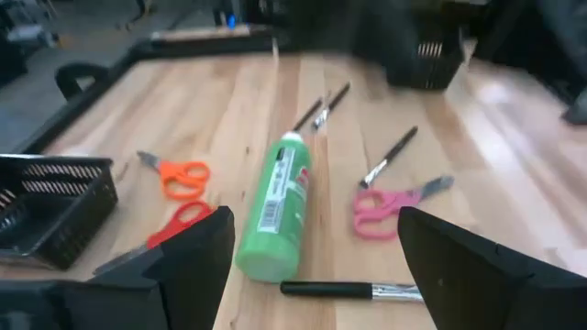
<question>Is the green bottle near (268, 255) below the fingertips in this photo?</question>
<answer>yes</answer>
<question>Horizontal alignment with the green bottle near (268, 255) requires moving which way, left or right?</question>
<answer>left</answer>
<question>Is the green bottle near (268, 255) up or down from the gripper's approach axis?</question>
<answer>down</answer>
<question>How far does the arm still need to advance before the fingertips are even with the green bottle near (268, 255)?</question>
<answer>3.3 inches</answer>
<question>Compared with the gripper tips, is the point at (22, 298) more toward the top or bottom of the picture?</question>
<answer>bottom</answer>
